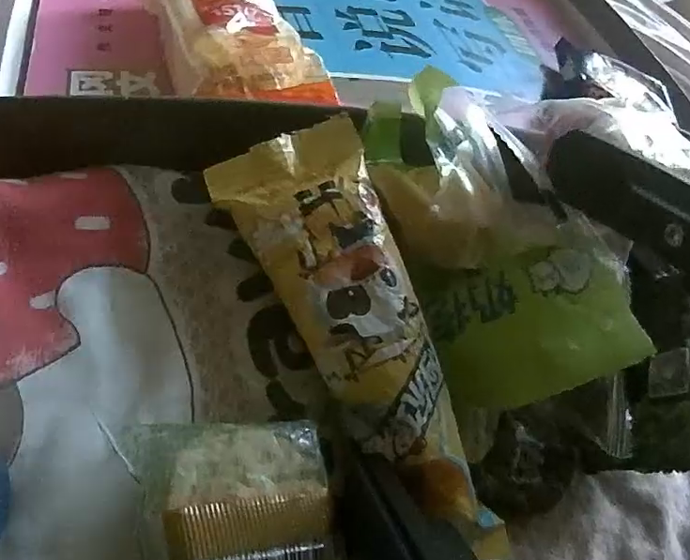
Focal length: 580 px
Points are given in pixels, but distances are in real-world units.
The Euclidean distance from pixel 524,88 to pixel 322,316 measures 7.0 inches.
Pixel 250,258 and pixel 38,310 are 2.1 inches apart.
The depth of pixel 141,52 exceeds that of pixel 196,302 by 1.9 inches.
